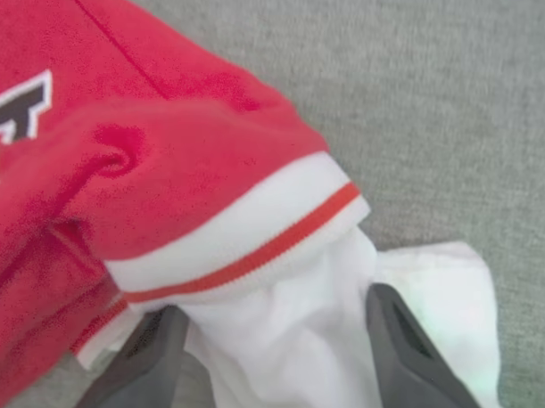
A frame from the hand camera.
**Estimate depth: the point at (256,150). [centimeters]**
Its depth is about 8.6 cm.

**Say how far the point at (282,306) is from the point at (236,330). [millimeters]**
Approximately 11 mm.

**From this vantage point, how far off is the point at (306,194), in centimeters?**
It's 8.8 cm away.

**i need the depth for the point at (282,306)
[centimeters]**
The camera is 9.2 cm from the point at (282,306).

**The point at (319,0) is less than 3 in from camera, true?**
no

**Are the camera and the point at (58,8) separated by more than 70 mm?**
yes

